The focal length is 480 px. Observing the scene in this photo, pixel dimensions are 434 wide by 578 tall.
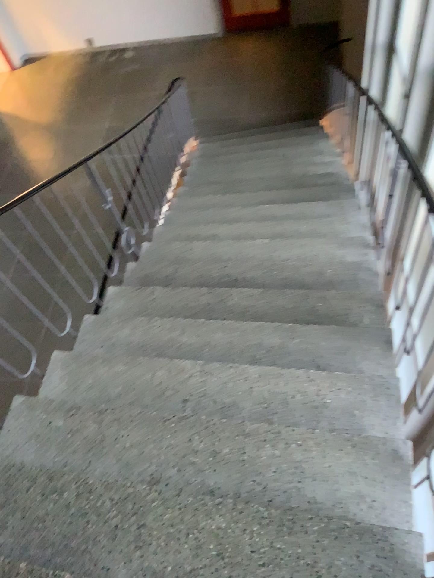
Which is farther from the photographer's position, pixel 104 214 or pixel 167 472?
pixel 104 214

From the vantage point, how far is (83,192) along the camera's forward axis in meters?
2.60

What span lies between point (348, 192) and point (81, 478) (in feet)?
10.5

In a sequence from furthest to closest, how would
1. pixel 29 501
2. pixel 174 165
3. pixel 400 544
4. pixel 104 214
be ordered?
pixel 174 165, pixel 104 214, pixel 29 501, pixel 400 544

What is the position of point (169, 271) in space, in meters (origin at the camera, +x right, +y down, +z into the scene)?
(-0.30, -0.08, 3.13)

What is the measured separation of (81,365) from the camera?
2.29 meters

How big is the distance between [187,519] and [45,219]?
143 cm

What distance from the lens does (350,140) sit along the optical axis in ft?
15.8

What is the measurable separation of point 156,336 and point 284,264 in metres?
1.03

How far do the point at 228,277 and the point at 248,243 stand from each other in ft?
1.51

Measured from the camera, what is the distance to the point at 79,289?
2541 millimetres

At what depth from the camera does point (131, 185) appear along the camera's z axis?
10.7 ft

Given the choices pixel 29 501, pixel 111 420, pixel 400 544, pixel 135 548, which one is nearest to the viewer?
pixel 400 544

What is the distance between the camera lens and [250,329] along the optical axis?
2.46 meters

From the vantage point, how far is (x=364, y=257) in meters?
3.02

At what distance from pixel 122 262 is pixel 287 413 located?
1.62m

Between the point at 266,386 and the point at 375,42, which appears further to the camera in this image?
the point at 375,42

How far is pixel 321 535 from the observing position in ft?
4.77

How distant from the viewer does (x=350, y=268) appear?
2.92 meters

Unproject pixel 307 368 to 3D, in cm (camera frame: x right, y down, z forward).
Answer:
(42, 39, 220)

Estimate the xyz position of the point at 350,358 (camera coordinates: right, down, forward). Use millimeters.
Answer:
(624, 353, 2227)

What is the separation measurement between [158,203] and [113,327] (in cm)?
157
